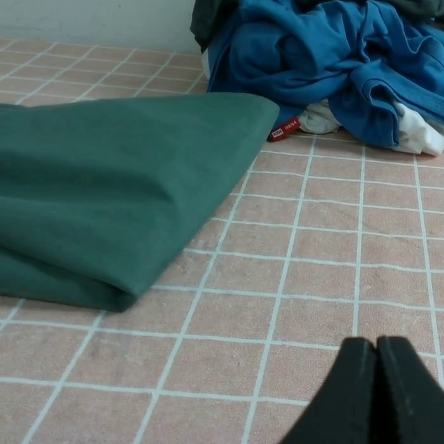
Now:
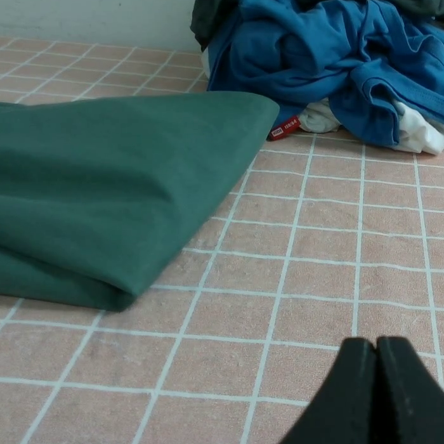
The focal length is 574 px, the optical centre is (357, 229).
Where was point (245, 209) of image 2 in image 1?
[245, 210]
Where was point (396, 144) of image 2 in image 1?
[395, 145]
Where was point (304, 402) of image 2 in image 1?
[305, 402]
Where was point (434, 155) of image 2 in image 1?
[434, 156]
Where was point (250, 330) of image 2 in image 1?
[250, 330]
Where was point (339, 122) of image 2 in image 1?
[339, 123]
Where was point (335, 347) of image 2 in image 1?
[335, 347]
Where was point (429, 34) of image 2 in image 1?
[428, 35]
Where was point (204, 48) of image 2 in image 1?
[204, 49]
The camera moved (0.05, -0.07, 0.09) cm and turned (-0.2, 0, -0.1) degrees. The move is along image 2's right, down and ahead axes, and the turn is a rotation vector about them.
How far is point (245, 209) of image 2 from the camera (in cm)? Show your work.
Match in image 1: (245, 210)
Lens distortion: small
Corrected for the turn = (245, 210) rotated by (0.2, 0, 0.1) degrees = (245, 208)
Parallax in y = 208 - 209 = -1 px, too small to triangulate
Estimated depth ≈ 43.5 cm
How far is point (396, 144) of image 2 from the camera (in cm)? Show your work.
Match in image 1: (395, 145)
Lens distortion: small
Corrected for the turn = (395, 145) rotated by (0.2, 0, 0.1) degrees = (395, 143)
Parallax in x = 395 - 396 = -1 px, too small to triangulate
Estimated depth ≈ 53.4 cm
